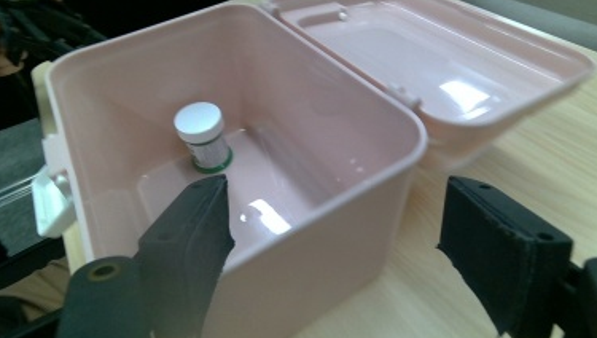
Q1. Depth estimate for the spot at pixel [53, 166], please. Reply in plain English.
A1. Somewhere near 16.8 cm.

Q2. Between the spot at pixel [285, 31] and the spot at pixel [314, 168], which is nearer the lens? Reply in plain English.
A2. Looks like the spot at pixel [285, 31].

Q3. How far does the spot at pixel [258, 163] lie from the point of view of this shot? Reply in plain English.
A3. The depth is 33.3 cm.

